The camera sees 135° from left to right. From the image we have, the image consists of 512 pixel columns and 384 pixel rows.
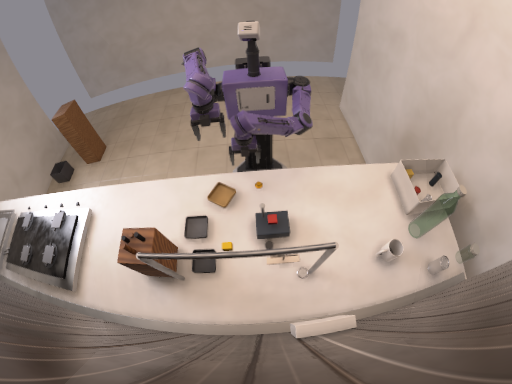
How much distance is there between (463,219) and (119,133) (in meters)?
3.888

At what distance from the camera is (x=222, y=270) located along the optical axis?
80.2 cm

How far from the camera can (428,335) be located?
18.0cm

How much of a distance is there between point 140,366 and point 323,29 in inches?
169.91

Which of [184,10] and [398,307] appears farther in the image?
[184,10]

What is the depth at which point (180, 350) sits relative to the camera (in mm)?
332

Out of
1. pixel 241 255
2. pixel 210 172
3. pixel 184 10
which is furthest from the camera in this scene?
pixel 184 10

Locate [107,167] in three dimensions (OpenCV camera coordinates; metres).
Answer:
(-1.937, -0.320, 2.369)

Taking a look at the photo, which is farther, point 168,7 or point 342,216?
point 168,7

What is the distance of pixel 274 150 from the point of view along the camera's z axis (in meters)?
2.318

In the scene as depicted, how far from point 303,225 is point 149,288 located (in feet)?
2.293

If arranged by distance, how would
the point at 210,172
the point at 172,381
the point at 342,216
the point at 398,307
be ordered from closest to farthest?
the point at 172,381 → the point at 398,307 → the point at 342,216 → the point at 210,172

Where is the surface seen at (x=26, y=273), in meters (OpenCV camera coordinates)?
(-1.401, 0.498, 0.720)

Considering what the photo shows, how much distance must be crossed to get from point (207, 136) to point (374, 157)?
1888 mm

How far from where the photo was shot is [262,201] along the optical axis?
95.5 cm

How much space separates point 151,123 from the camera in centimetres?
274.5

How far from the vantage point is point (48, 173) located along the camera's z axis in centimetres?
229.2

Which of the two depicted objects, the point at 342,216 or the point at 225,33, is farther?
the point at 225,33

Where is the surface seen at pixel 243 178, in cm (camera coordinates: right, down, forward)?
(-5.9, -6.4, 102.6)

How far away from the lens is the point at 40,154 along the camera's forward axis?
2.105 metres

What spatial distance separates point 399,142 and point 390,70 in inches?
24.95

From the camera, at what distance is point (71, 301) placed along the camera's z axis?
703mm

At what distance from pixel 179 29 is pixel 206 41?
53.4 centimetres
